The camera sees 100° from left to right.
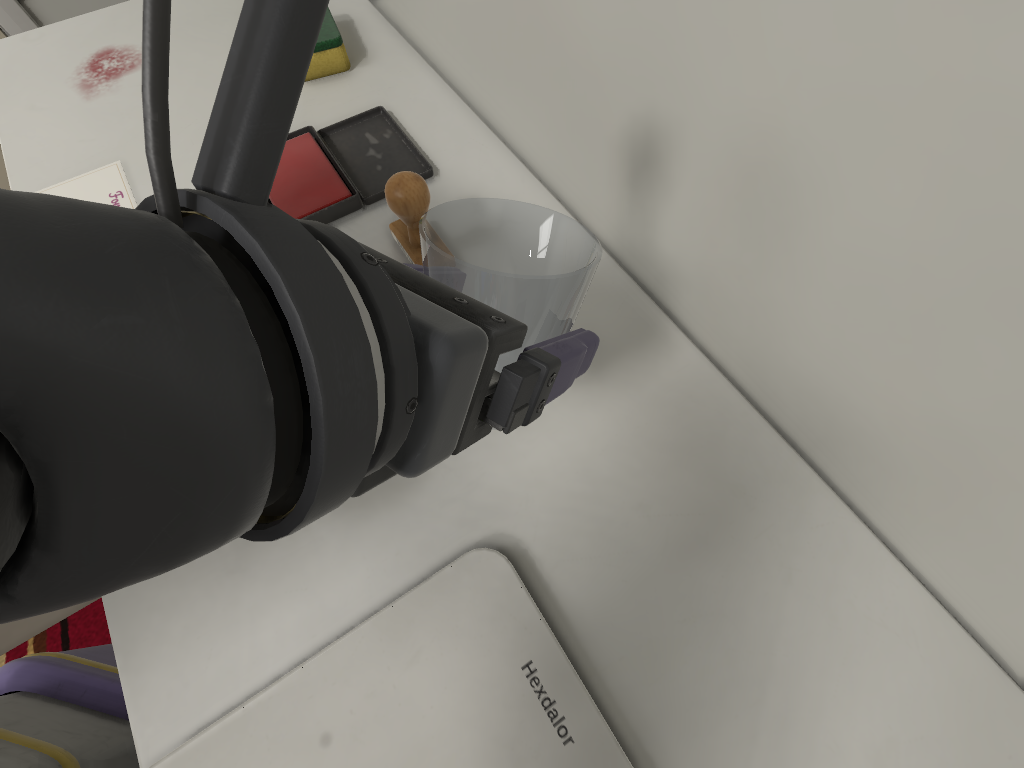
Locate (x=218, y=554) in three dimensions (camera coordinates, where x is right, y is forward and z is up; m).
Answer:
(-0.183, 0.270, -0.106)

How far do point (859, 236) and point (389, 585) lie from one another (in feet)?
0.997

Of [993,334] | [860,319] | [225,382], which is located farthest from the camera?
[860,319]

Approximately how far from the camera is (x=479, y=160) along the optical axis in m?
0.413

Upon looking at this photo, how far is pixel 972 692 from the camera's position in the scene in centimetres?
23.6

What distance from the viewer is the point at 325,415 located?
7.0 centimetres

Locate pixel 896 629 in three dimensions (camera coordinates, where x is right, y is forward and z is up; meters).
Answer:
(0.221, 0.249, -0.141)

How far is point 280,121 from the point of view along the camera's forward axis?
7.5 centimetres

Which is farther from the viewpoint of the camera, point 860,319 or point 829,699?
point 829,699

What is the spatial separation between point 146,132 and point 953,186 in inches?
9.33

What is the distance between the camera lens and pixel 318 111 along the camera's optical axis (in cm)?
44.5

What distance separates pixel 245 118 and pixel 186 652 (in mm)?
302

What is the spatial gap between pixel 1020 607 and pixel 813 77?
27.4 centimetres

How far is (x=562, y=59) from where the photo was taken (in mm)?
298

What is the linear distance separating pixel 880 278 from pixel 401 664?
0.984 ft

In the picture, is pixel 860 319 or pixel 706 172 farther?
pixel 706 172

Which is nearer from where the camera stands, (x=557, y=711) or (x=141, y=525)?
(x=141, y=525)

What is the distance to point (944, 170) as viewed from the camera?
15.7cm

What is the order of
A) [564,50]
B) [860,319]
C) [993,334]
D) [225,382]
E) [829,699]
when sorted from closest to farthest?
[225,382] → [993,334] → [860,319] → [829,699] → [564,50]

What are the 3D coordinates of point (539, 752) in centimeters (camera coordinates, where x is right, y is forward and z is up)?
(1.4, 21.4, -18.2)

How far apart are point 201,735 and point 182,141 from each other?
49.8cm

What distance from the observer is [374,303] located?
8.5cm

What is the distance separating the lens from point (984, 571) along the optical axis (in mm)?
224
